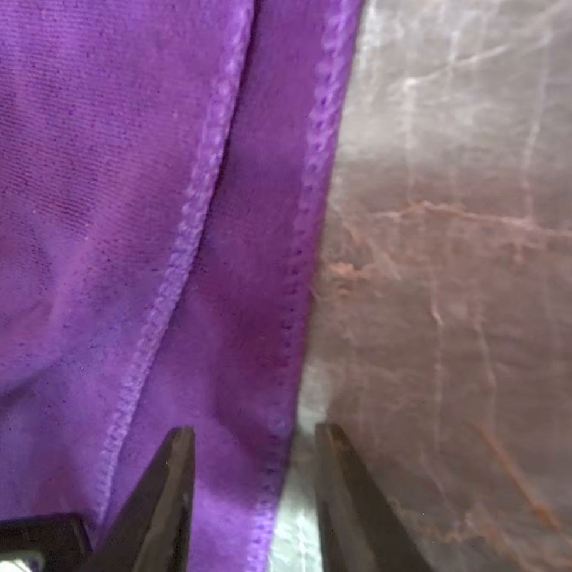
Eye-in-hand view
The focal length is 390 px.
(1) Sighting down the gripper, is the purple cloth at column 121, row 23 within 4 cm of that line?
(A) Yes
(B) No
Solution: (B)
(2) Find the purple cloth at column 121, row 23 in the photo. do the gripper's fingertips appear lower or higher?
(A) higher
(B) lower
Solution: (B)
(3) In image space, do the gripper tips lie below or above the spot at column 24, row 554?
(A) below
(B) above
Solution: (B)
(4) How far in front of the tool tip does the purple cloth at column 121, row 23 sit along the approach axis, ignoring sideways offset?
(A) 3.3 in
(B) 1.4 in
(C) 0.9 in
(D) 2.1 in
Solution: (D)
